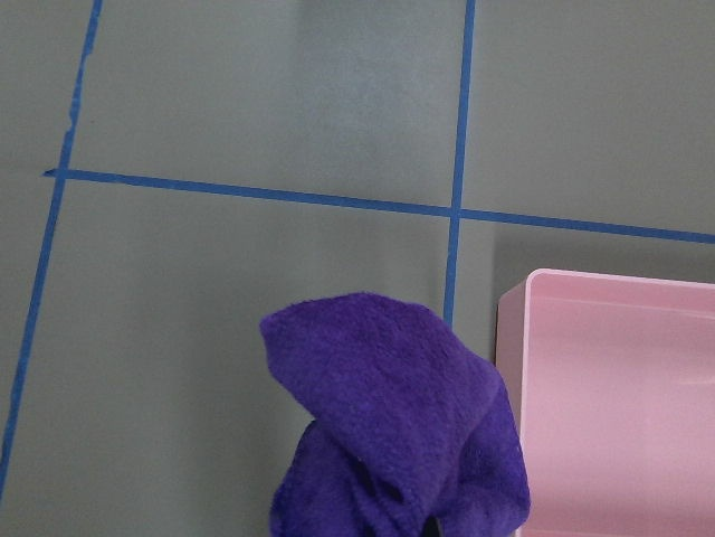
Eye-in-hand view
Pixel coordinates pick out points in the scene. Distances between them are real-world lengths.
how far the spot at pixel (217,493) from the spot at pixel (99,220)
11.5 inches
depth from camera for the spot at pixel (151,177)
20.8 inches
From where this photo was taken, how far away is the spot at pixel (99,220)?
20.5 inches
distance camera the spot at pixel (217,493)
19.2 inches
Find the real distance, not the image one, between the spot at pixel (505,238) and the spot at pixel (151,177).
14.6 inches
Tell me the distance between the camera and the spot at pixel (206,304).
20.2 inches
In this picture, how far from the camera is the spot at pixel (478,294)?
20.7 inches
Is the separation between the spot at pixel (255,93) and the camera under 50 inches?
yes
